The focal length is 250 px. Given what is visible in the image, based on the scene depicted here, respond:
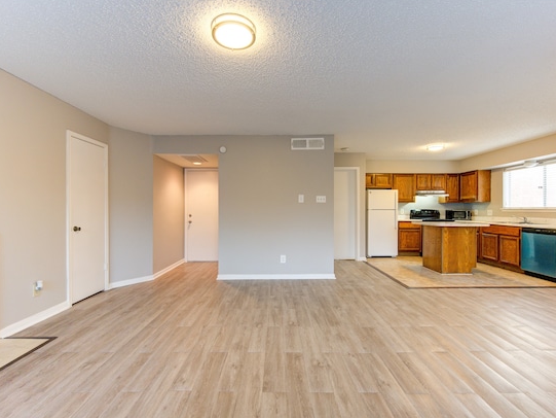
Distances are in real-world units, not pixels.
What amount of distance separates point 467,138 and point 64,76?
5948 millimetres

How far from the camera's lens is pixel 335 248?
606cm

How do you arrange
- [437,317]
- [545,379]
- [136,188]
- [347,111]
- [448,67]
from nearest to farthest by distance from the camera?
[545,379], [448,67], [437,317], [347,111], [136,188]

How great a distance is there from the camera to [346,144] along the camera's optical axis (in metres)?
5.12

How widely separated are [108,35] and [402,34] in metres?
2.17

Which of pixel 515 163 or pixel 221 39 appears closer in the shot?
pixel 221 39

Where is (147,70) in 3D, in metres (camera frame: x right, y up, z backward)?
(-1.21, 1.28, -2.31)

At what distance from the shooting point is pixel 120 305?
3152mm

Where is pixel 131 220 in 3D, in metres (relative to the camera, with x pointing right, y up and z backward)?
(-2.41, -0.19, -4.06)

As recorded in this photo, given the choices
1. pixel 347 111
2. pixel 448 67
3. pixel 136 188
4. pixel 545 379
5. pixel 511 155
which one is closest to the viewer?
pixel 545 379

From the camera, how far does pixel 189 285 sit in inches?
157

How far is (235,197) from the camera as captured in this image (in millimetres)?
4339

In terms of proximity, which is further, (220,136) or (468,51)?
(220,136)

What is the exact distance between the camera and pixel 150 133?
4.24 metres

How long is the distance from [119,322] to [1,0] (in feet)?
9.00

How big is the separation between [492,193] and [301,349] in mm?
6474

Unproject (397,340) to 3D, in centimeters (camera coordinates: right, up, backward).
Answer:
(109, -120, -228)

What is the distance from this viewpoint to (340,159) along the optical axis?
6.01 metres

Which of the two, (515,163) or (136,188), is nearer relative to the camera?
(136,188)

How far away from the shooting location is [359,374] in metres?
1.81

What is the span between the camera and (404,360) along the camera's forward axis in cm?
197

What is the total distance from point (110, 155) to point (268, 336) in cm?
353

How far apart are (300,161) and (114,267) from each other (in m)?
3.47
